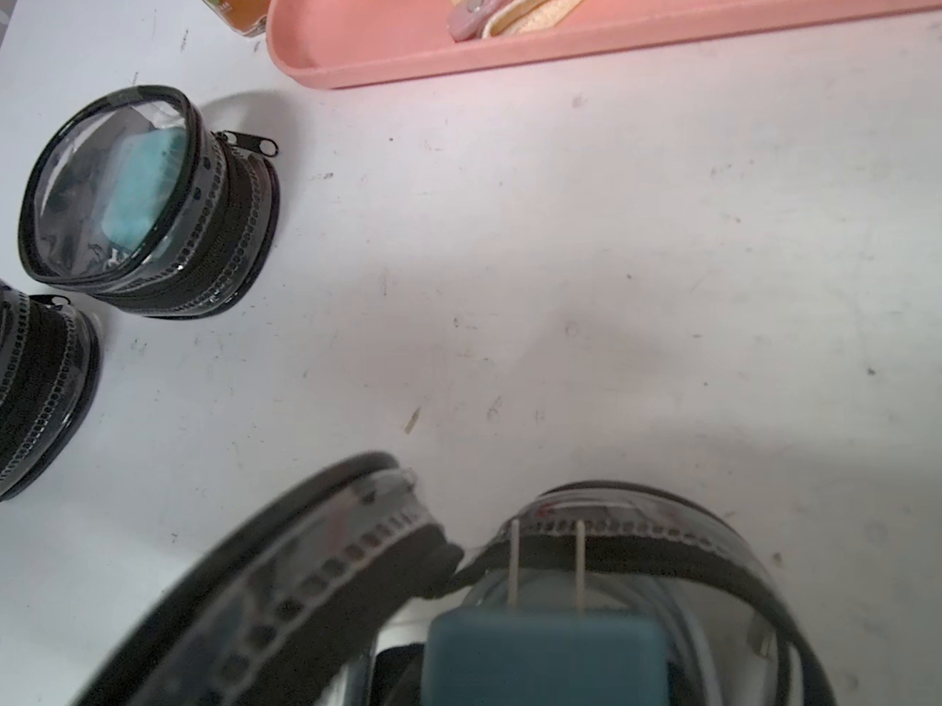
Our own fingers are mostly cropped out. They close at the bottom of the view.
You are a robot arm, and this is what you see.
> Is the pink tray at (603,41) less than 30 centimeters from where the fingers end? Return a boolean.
True
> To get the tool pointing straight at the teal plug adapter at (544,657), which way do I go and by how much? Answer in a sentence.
That's 0.0 centimeters to the left and 2.1 centimeters up.
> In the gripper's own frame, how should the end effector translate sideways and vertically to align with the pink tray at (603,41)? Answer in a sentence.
The alignment correction needed for the pink tray at (603,41) in the tool frame is 1.7 centimeters to the right and 11.7 centimeters up.
